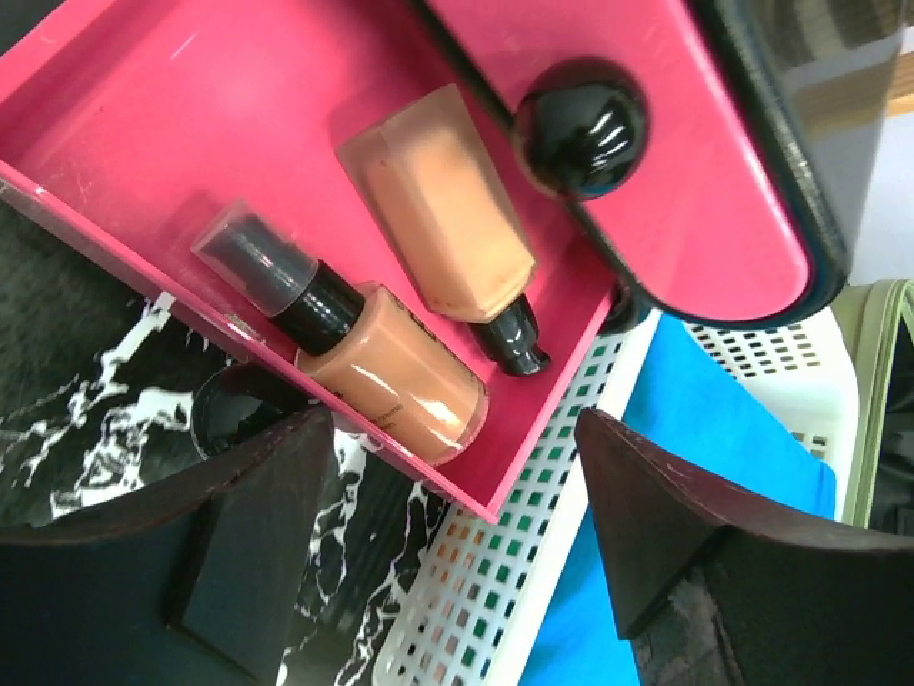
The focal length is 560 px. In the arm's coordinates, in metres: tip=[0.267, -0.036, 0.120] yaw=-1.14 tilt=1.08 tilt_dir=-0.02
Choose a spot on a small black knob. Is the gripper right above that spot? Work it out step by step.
Small black knob: pixel (579, 132)
Where the gripper would land: (411, 415)
Gap right in the picture ~ -0.004 m
Gap up in the picture ~ 0.063 m
Picture right, in the arm's axes = (cos(yaw), sin(yaw)) = (cos(-1.14), sin(-1.14)) = (0.418, -0.909)
Picture up, in the arm's axes = (-sin(yaw), cos(yaw)) = (0.909, 0.418)
Move = gap right * picture right + gap up * picture up = -0.004 * (0.418, -0.909) + 0.063 * (0.909, 0.418) = (0.056, 0.030) m
Target = tip + move = (0.267, -0.036) + (0.056, 0.030) = (0.323, -0.006) m
Length of the move = sqrt(0.056**2 + 0.030**2) = 0.064 m
Lined up (within 0.02 m)? 0.064 >= 0.02, so no
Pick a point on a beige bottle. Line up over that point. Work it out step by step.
Beige bottle: pixel (366, 350)
Where the gripper would land: (411, 415)
Gap right in the picture ~ -0.017 m
Gap up in the picture ~ 0.019 m
Picture right, in the arm's axes = (cos(yaw), sin(yaw)) = (cos(-1.14), sin(-1.14)) = (0.418, -0.909)
Picture up, in the arm's axes = (-sin(yaw), cos(yaw)) = (0.909, 0.418)
Move = gap right * picture right + gap up * picture up = -0.017 * (0.418, -0.909) + 0.019 * (0.909, 0.418) = (0.010, 0.023) m
Target = tip + move = (0.267, -0.036) + (0.010, 0.023) = (0.277, -0.013) m
Length of the move = sqrt(0.010**2 + 0.023**2) = 0.025 m
Lined up to begin with (within 0.02 m)? 0.025 >= 0.02, so no
